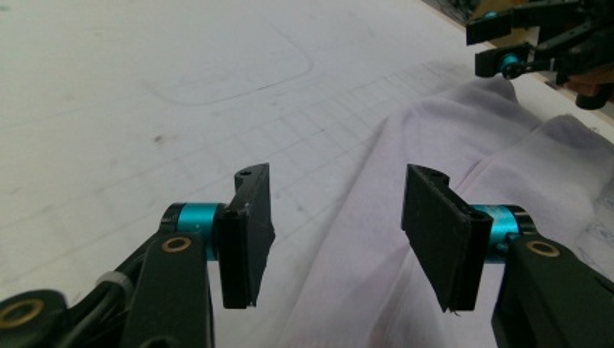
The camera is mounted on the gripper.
> Is the spot at pixel x=500, y=225 or is the spot at pixel x=233, y=55 the farther one from the camera?
spot at pixel x=233, y=55
> Give me the direct distance from the spot at pixel x=233, y=55 to the spot at pixel x=103, y=176. (Unit: cm) Leave out the unit.
14.7
> Which one's nearer, the spot at pixel x=362, y=286 or the spot at pixel x=242, y=158?
spot at pixel x=362, y=286
> how far away is the spot at pixel x=67, y=289 from the camera in this shot
(Unit: cm) Leave out the unit.
11.9
